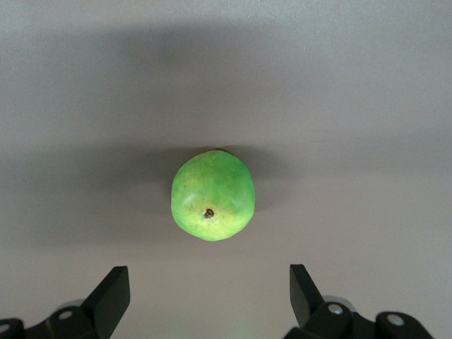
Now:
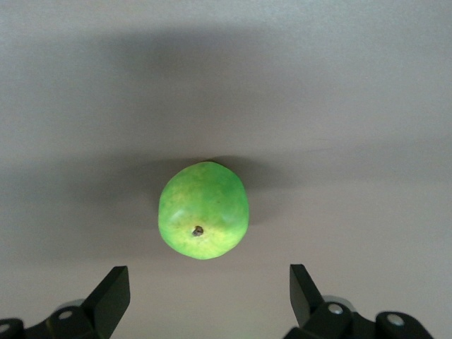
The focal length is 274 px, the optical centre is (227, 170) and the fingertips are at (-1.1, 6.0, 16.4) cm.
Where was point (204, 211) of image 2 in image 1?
[215, 195]
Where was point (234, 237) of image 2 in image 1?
[242, 220]
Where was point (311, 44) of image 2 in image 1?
[317, 41]
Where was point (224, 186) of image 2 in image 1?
[234, 173]
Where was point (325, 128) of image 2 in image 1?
[328, 120]
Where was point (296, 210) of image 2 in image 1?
[299, 198]
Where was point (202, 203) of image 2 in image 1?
[213, 187]
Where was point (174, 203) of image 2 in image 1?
[187, 187]
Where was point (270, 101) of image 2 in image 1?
[276, 94]
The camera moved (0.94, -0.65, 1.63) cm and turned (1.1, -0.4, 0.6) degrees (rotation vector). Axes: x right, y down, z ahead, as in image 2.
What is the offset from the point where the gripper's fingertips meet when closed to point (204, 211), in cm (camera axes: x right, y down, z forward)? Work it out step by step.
In image 1: (215, 195)
Lens distortion: small
With the camera's turn undone = (215, 195) rotated by (-1.1, 0.4, -0.6) degrees = (217, 200)
Shift in x = 217 - 204 = 13 px
Pixels from centre = 217 - 227 = -10 px
Depth = (focal length * move right - pixels from centre * move ahead) / shift = (274 * 0.94 - (-10) * 1.63) / 13 = (257.56 - (-16.3)) / 13 = 273.86 / 13 = 21.1 cm
Right of the camera = (x - centre x) * depth / focal length = (204 - 227) * 21.1 / 274 = -1.8 cm
Down from the camera = (y - centre y) * depth / focal length = (211 - 170) * 21.1 / 274 = 3.2 cm
Offset = (right, down, depth) - fingertips = (-1.8, 3.2, 21.1) - (-1.1, 6.0, 16.4) = (-0.7, -2.8, 4.7) cm
Between the fingers? no
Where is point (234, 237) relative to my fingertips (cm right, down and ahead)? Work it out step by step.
In image 1: (242, 220)
Lens distortion: small
With the camera's turn undone = (242, 220) rotated by (-1.1, 0.4, -0.6) degrees = (245, 225)
Shift in y = 225 - 237 = -12 px
Pixels from centre = 225 - 170 = 55 px
Depth = (focal length * move down - pixels from centre * move ahead) / shift = (274 * (-0.65) - 55 * 1.63) / (-12) = (-178.1 - 89.65) / (-12) = -267.75 / (-12) = 22.3 cm
Right of the camera = (x - centre x) * depth / focal length = (234 - 227) * 22.3 / 274 = 0.6 cm
Down from the camera = (y - centre y) * depth / focal length = (237 - 170) * 22.3 / 274 = 5.5 cm
Offset = (right, down, depth) - fingertips = (0.6, 5.5, 22.3) - (-1.1, 6.0, 16.4) = (1.7, -0.5, 5.9) cm
Between the fingers? no
